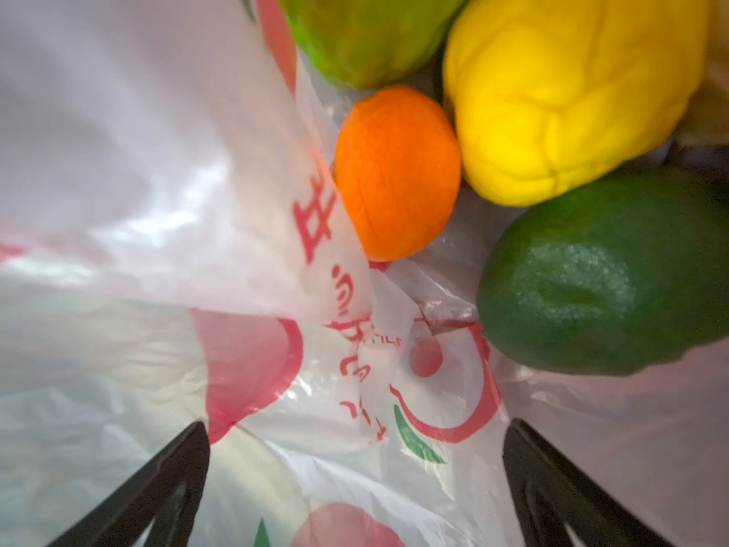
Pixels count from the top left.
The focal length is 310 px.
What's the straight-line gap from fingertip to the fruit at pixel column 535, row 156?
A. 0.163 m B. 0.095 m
B. 0.095 m

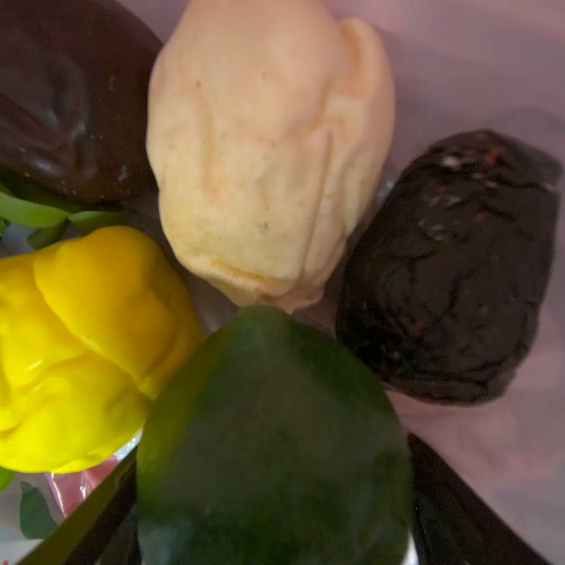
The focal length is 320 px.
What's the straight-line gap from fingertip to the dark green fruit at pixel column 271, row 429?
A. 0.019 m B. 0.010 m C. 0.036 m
C. 0.036 m

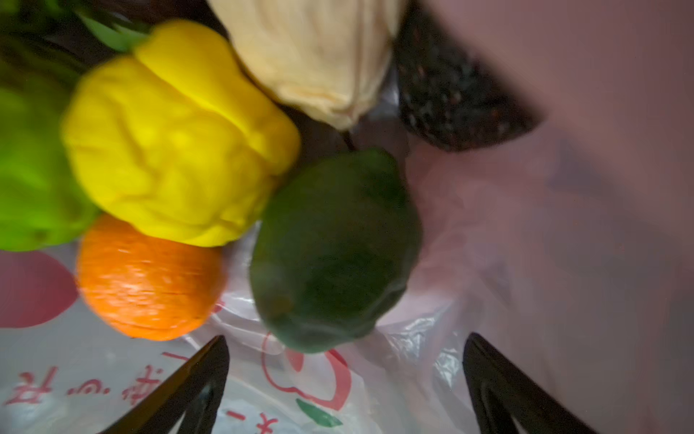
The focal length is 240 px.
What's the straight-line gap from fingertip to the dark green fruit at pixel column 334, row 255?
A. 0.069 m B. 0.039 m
B. 0.039 m

